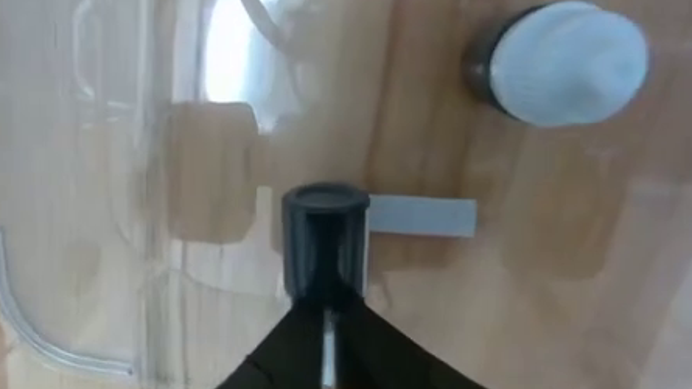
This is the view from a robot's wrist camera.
Query: Want the white-capped bottle at (559, 63) farther from the image centre? Push it from which side, left or right? Answer in JSON.
Result: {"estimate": "left"}
Query: Working right-to-left across the frame, which of the white-capped bottle at (559, 63) and the dark-capped bottle at (324, 235) gets handled last, the dark-capped bottle at (324, 235) or the white-capped bottle at (559, 63)? Answer in JSON.
Result: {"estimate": "the dark-capped bottle"}
